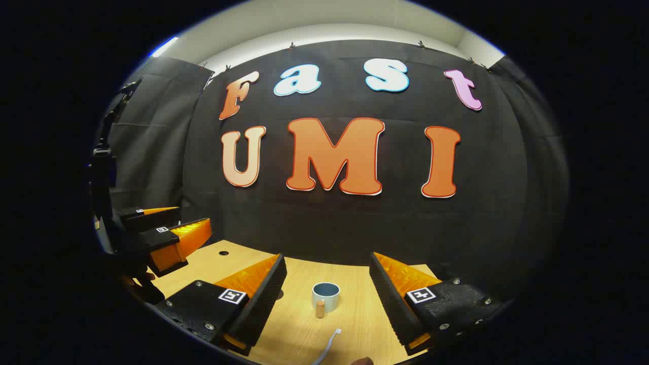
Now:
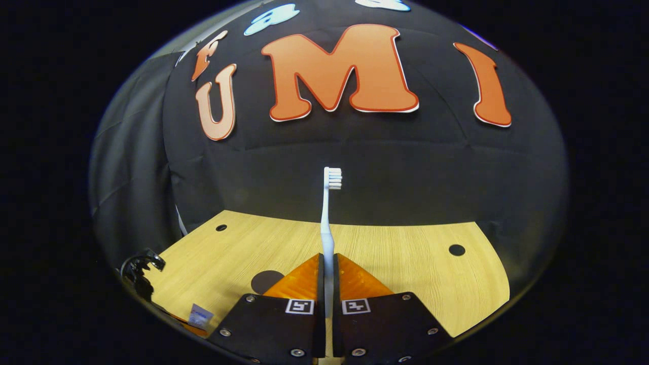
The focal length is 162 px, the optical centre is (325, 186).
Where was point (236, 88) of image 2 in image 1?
[262, 152]
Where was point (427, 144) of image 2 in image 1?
[381, 212]
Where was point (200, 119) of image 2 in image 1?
[222, 161]
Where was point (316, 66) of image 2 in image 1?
[323, 156]
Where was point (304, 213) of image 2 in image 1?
[297, 250]
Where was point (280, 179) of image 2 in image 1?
[283, 225]
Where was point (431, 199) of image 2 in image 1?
[383, 244]
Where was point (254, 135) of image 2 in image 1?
[271, 192]
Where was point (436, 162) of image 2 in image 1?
[386, 223]
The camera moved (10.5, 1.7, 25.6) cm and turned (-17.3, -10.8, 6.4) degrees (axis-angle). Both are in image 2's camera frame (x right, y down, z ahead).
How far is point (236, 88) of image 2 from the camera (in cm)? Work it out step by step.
Same point in image 1: (262, 152)
Lens distortion: too large to triangulate
Depth ≈ 38.1 cm
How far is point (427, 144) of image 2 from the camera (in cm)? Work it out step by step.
Same point in image 1: (381, 212)
Lens distortion: too large to triangulate
Depth ≈ 31.3 cm
